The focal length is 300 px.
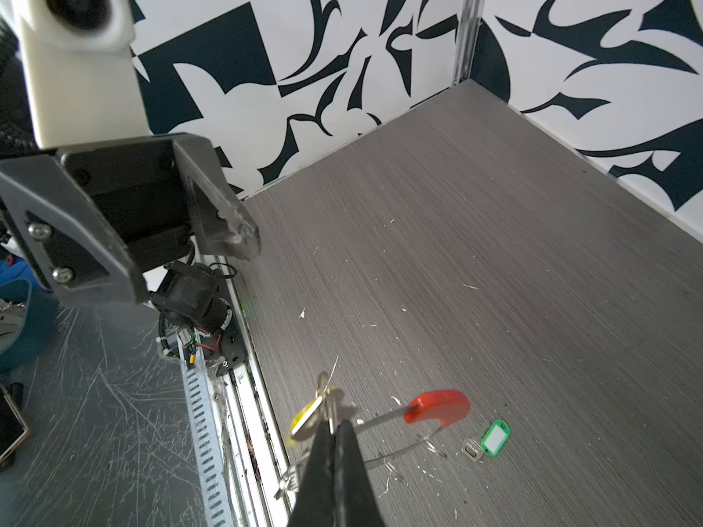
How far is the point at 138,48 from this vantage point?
1.517 ft

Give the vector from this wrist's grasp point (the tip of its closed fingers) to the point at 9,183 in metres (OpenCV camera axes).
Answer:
(-0.125, -0.081, 0.013)

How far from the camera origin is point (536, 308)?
47.7cm

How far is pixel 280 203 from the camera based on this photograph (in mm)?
658

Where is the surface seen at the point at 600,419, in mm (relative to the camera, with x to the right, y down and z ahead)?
(321, 189, 401)

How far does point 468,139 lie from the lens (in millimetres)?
669

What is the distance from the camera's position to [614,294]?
0.47m

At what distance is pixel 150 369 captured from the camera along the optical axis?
50.7 cm

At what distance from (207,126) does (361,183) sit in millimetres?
340

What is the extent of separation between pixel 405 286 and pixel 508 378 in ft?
0.65

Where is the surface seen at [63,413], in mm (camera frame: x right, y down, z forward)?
(-509, 249, 487)

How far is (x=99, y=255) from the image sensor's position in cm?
10.4

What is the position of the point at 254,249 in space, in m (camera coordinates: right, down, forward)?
(-0.047, -0.006, 0.139)

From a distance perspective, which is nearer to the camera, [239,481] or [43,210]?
[43,210]

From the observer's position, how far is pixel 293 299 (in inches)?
21.29

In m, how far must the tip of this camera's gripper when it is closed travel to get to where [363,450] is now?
0.38

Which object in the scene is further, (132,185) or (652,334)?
(652,334)

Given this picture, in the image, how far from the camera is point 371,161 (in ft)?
2.23

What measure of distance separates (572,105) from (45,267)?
802mm

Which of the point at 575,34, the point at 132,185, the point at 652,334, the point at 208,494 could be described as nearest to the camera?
the point at 132,185

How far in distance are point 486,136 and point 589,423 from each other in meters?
0.53

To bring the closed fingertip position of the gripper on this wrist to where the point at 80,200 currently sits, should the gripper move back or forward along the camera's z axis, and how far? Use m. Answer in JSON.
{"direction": "forward", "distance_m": 0.020}

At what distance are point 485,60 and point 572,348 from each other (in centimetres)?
64.6

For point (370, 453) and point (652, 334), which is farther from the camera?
point (652, 334)

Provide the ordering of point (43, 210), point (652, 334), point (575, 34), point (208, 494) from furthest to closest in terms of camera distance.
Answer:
point (575, 34)
point (652, 334)
point (208, 494)
point (43, 210)

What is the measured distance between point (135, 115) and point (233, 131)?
53.8 cm

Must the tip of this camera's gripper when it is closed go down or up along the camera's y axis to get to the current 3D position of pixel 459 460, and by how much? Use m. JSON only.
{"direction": "down", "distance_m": 0.193}
